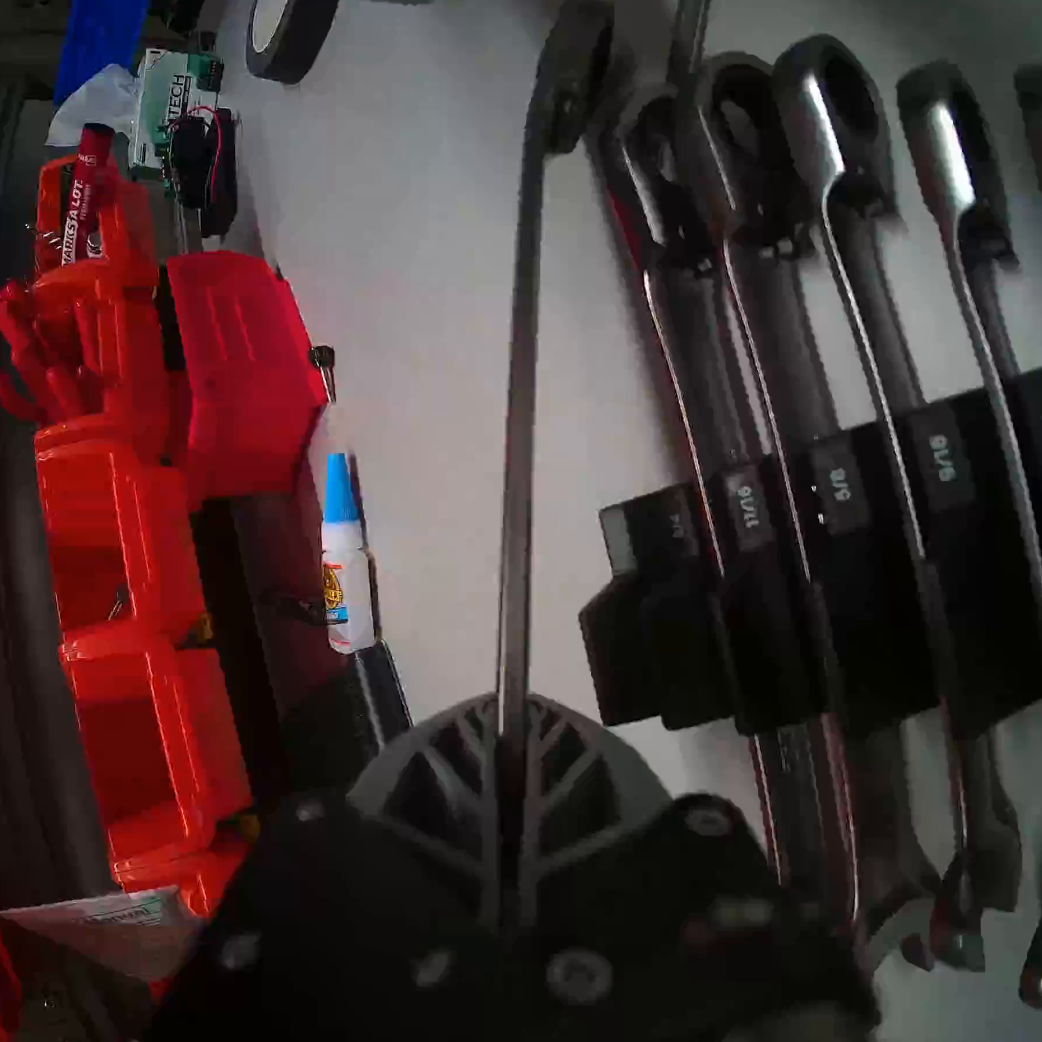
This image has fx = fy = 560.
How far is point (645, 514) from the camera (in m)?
0.135
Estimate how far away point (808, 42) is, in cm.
8.8
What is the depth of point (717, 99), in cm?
10.4
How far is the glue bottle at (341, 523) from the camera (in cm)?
30.3
